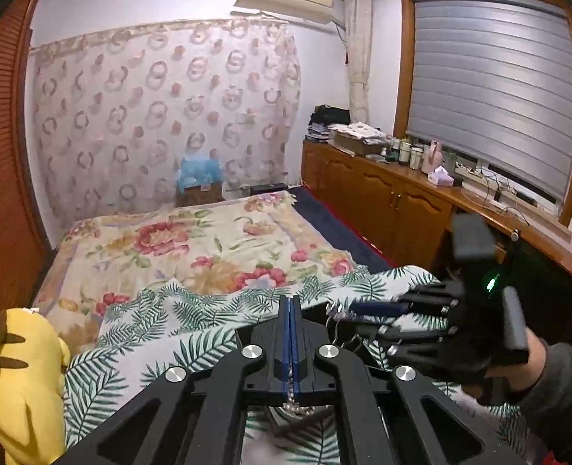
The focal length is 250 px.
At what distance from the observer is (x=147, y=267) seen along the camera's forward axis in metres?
0.830

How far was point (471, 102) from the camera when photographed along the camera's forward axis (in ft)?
3.731

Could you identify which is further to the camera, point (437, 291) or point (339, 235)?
point (339, 235)

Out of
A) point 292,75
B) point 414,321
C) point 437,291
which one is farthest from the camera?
point 292,75

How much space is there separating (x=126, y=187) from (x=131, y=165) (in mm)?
183

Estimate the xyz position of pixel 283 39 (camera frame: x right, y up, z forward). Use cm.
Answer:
(-3.3, 167.5, 163.9)

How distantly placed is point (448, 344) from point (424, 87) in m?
2.029

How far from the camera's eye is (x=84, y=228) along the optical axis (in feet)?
3.117

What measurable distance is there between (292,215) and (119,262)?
34.67 inches

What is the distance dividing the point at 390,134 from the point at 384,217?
794mm

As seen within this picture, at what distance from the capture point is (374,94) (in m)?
1.836

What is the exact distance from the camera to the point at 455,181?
128.9cm

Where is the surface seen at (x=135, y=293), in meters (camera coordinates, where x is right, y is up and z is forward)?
(-0.516, -0.203, 0.702)

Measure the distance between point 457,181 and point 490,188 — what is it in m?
0.244

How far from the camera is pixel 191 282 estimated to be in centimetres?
77.9

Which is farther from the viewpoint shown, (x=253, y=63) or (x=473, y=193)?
(x=253, y=63)

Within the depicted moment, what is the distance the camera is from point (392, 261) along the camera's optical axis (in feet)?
5.089

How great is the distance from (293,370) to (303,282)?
713 millimetres

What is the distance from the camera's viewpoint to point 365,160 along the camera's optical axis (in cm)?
162.2

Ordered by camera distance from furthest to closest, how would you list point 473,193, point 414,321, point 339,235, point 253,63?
point 253,63 > point 473,193 > point 339,235 > point 414,321

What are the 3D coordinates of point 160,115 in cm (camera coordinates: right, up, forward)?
(-96.2, 90.7, 155.6)

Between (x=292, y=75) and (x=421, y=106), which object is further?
(x=292, y=75)

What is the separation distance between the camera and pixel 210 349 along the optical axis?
28.7 centimetres
